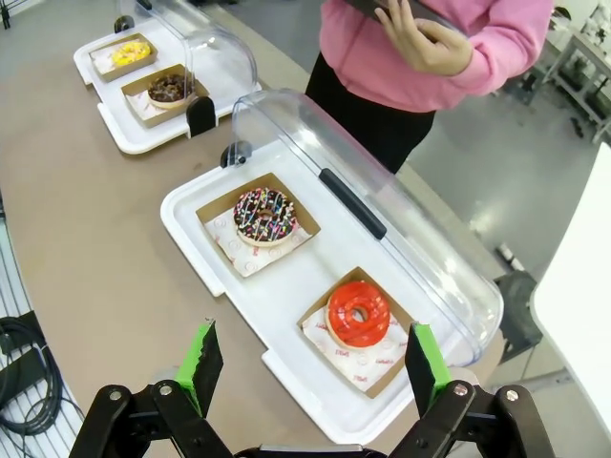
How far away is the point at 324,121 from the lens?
416mm

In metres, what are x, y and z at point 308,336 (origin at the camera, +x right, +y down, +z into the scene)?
(0.003, 0.134, 0.448)

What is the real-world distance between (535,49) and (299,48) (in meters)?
2.19

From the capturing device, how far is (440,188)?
2.00 m

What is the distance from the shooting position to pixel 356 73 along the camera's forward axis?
0.72 meters

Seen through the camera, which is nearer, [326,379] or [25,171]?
[326,379]

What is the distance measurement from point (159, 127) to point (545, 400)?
83.15 inches

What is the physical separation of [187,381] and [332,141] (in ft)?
1.10

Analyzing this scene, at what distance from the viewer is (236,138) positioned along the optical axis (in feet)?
1.63

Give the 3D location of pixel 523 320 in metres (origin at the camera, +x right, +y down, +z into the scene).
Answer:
(0.861, 0.335, 1.151)

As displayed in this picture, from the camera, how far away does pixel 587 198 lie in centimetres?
82.4

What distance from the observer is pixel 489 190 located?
2.10m

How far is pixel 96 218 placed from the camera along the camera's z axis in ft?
1.59

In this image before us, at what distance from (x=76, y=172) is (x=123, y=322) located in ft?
0.97

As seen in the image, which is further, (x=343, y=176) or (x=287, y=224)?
(x=287, y=224)

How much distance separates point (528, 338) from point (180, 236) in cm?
129.8

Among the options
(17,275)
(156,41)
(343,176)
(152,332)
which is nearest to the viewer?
(343,176)

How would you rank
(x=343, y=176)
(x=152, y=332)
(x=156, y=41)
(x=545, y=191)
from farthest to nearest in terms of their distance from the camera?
1. (x=545, y=191)
2. (x=156, y=41)
3. (x=152, y=332)
4. (x=343, y=176)

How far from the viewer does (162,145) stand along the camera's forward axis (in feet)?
1.88

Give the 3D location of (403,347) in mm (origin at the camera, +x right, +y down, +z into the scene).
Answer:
(143, 165, 476)

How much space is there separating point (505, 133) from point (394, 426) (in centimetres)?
282.6

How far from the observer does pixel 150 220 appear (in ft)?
1.65

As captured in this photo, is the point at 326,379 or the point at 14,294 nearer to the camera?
the point at 326,379
